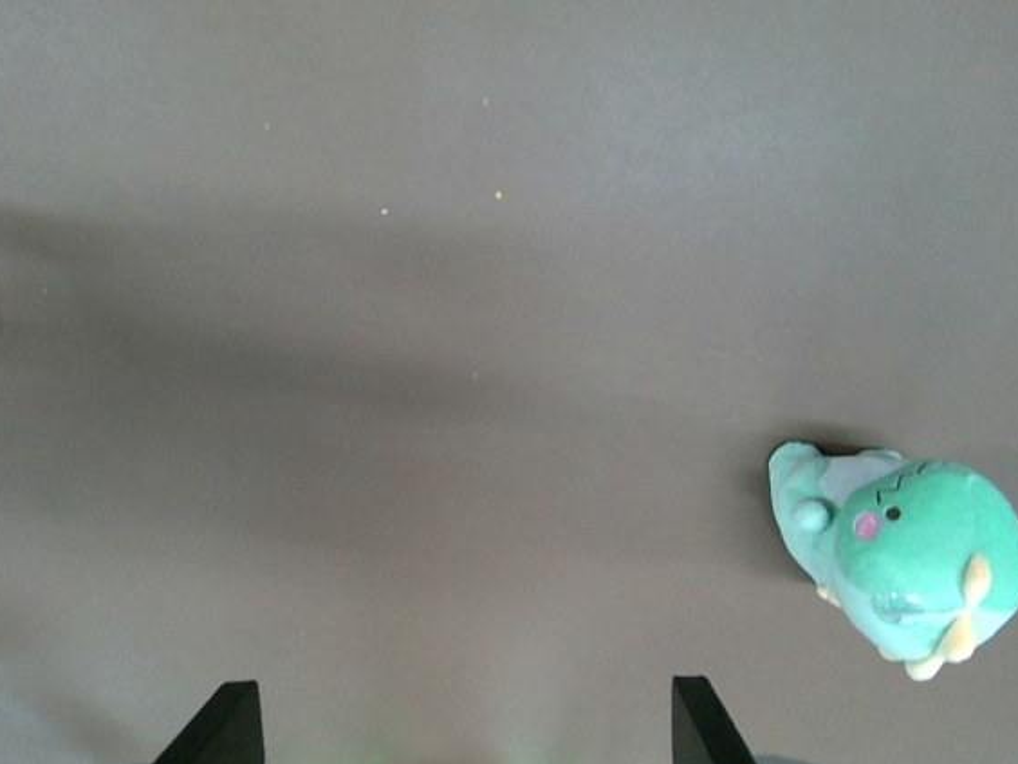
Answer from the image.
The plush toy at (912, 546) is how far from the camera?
Its depth is about 39.3 cm.
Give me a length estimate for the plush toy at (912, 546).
I'd put the plush toy at (912, 546) at 18.2 cm.
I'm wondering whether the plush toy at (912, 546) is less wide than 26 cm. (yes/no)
yes
